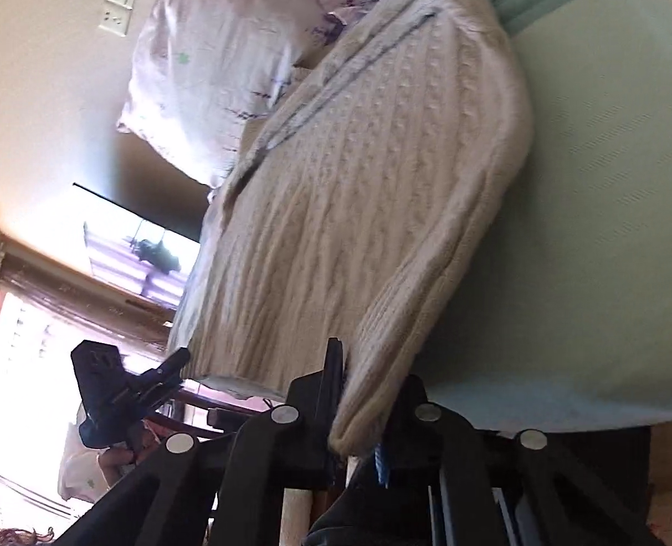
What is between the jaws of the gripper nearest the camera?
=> The end of a knitted sleeve
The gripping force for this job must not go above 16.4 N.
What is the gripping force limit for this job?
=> 16.4 N
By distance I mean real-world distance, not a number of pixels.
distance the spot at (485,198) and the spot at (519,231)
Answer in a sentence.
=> The distance of the spot at (485,198) from the spot at (519,231) is about 24 millimetres.
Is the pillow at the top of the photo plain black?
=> No, it is a pale pillow with a floral pattern.
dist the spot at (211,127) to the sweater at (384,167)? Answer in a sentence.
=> In the real scene, the spot at (211,127) and the sweater at (384,167) are separated by 519 millimetres, point to point.
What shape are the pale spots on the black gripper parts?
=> Round
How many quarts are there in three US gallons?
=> 12 quarts
